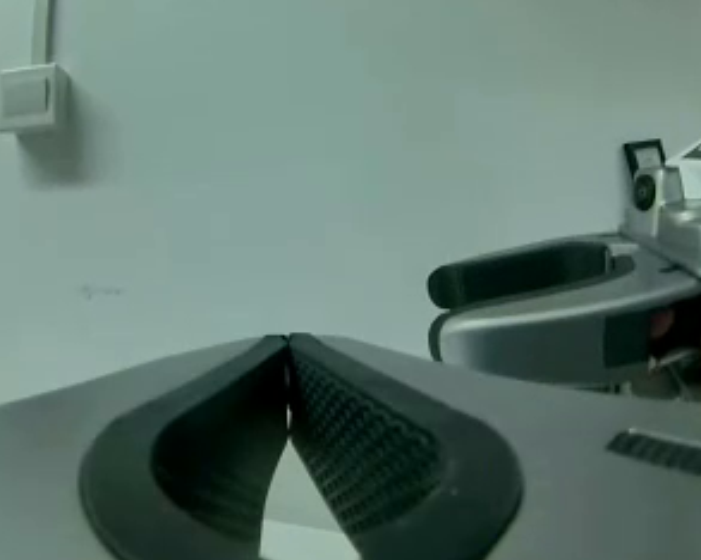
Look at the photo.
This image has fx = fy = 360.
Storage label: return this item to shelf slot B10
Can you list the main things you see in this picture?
Gripper jaws, a pale wall, a switch-like wall box, another mechanical arm or gripper
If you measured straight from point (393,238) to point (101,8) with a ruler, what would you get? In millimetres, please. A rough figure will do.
Roughly 549mm.
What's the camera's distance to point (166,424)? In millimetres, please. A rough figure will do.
Roughly 64mm.
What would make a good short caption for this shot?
A gripper's-eye view indoors
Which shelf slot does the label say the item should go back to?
B10
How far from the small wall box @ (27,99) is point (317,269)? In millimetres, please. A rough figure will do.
Roughly 455mm.
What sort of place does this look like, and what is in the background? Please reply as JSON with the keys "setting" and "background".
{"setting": "indoors", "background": "plain pale wall"}
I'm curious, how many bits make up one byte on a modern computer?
Eight
